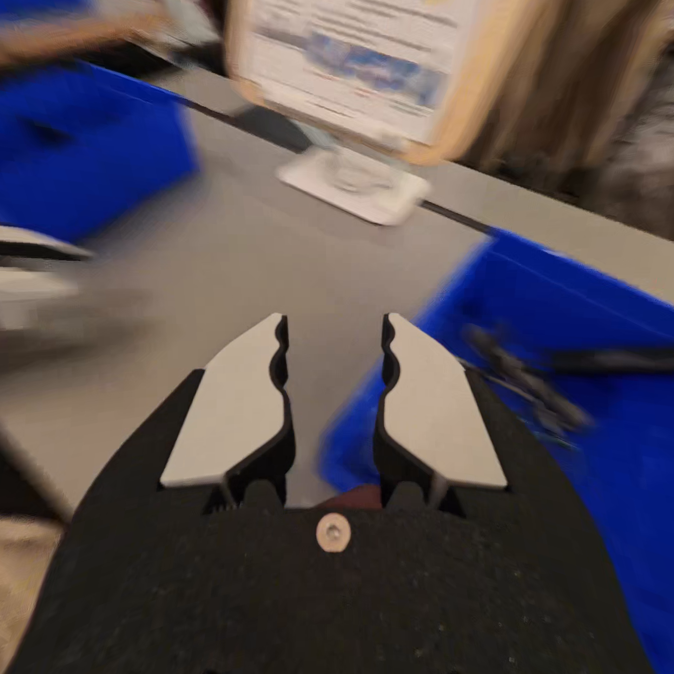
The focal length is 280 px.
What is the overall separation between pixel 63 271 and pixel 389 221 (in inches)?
17.97

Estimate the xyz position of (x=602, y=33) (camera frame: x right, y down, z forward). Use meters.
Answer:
(0.966, -1.101, 1.027)

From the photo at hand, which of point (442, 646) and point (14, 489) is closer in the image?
point (442, 646)

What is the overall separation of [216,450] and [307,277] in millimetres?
334

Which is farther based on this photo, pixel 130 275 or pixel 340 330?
pixel 130 275

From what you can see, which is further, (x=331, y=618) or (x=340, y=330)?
(x=340, y=330)

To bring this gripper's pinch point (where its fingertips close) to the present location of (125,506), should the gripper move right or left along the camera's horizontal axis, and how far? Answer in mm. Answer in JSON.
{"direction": "left", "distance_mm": 41}

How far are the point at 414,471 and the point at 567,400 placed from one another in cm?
30.4

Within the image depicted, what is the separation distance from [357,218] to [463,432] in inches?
17.39

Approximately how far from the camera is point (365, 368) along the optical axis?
1.029 feet

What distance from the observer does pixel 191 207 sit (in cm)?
44.8

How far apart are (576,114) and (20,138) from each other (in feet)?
5.987

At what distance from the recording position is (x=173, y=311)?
13.44 inches

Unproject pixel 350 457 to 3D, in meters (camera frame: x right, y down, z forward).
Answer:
(0.012, 0.110, 0.260)

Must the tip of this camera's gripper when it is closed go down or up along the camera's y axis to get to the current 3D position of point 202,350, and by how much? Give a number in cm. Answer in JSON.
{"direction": "down", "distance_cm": 2.4}

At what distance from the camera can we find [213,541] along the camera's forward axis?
0.048 m

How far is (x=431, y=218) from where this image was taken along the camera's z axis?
46.7 cm

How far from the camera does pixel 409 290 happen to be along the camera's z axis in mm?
379

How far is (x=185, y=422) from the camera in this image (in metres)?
0.073

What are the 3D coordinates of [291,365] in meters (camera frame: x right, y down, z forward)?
(-0.050, 0.032, 0.311)

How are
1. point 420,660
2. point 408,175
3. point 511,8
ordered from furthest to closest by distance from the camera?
point 408,175, point 511,8, point 420,660

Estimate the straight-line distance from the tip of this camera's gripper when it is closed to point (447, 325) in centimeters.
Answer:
24.8

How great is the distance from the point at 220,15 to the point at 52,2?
2.376 ft

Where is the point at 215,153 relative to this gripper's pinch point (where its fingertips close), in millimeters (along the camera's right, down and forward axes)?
(-231, -339, 394)

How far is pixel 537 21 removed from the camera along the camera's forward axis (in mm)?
953

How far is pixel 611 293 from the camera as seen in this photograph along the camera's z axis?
0.267 m

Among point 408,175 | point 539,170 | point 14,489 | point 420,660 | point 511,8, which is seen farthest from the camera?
point 539,170
